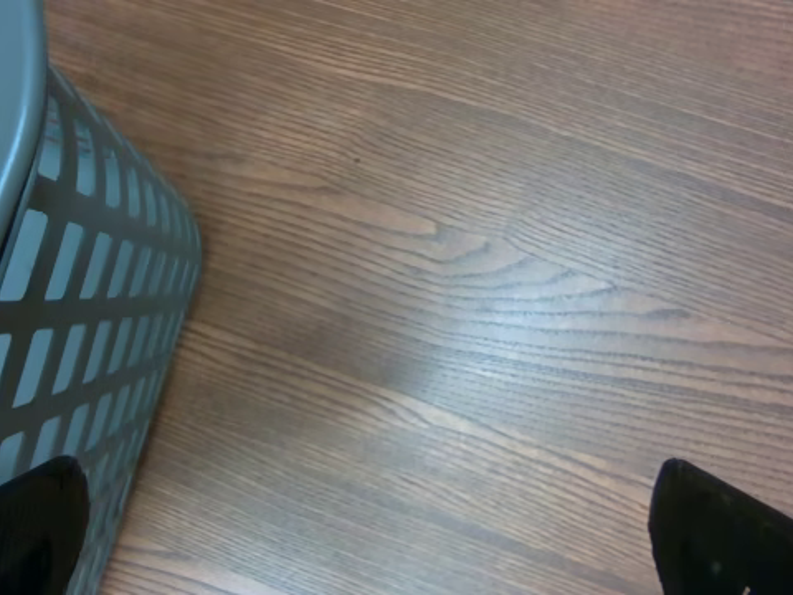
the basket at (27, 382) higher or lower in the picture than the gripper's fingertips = higher
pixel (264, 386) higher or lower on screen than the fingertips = higher
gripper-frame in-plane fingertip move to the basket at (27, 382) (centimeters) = 11.3 left, 3.2 down
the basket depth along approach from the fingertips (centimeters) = 7.8
